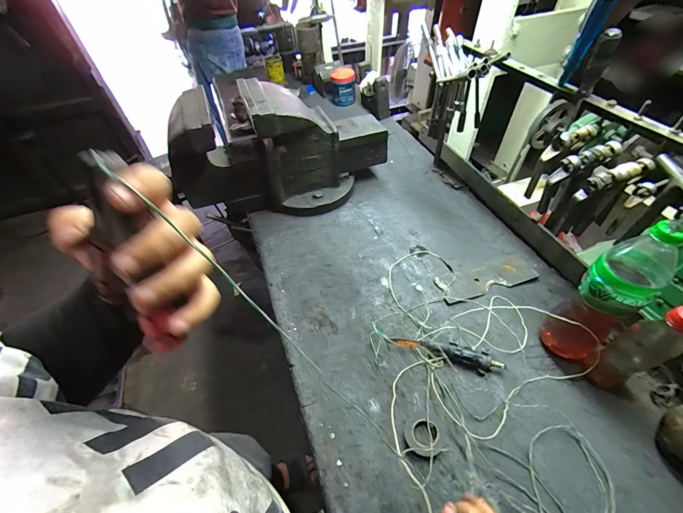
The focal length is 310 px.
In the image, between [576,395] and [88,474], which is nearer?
[88,474]

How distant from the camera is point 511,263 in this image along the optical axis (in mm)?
666

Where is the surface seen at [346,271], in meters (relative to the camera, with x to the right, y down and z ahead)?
(0.012, 0.034, 0.684)

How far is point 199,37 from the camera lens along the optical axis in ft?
6.138

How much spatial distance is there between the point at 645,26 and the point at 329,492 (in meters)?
2.807

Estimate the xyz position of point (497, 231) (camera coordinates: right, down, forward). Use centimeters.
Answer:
(37.9, -6.2, 74.8)

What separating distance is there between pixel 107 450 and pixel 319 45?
1369 millimetres

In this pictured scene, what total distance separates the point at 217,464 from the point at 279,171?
0.609 metres

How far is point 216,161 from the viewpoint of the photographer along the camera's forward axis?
690 mm

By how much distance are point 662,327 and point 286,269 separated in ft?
2.040

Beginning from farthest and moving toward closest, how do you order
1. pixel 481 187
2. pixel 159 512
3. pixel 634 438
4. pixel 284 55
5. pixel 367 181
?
pixel 284 55
pixel 367 181
pixel 481 187
pixel 634 438
pixel 159 512

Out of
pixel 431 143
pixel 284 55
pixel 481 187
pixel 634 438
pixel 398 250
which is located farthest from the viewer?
pixel 284 55

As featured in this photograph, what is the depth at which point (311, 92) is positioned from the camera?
127.9 cm

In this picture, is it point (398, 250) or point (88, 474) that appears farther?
point (398, 250)

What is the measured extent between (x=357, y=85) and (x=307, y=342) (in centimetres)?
98.9

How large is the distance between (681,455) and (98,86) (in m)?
2.891

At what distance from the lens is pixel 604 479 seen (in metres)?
0.423

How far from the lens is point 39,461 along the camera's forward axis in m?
0.174

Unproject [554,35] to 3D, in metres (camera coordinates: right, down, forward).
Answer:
(0.572, -0.594, 0.828)

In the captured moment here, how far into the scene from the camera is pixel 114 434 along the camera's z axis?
21.8cm

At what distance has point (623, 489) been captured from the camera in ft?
1.371

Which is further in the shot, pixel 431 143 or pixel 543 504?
pixel 431 143

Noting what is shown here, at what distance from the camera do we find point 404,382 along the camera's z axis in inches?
20.58
